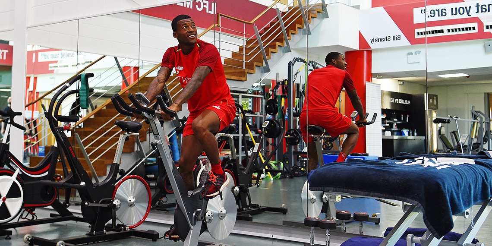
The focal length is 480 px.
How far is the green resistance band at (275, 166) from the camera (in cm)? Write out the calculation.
Edges: (276, 160), (276, 178)
Actual size ≈ 17.8 cm
Size in pixels = 178 − 160 = 18 px
Depth = focal length × actual size ÷ size in pixels = 480 × 17.8 ÷ 18 = 474.7 cm
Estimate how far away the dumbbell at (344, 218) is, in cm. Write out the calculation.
Edges: (343, 210), (343, 232)
Actual size ≈ 14.9 cm
Size in pixels = 232 − 210 = 22 px
Depth = focal length × actual size ÷ size in pixels = 480 × 14.9 ÷ 22 = 325.1 cm
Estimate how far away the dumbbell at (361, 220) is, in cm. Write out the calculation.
Edges: (361, 212), (361, 234)
Actual size ≈ 16.3 cm
Size in pixels = 234 − 212 = 22 px
Depth = focal length × actual size ÷ size in pixels = 480 × 16.3 ÷ 22 = 355.6 cm
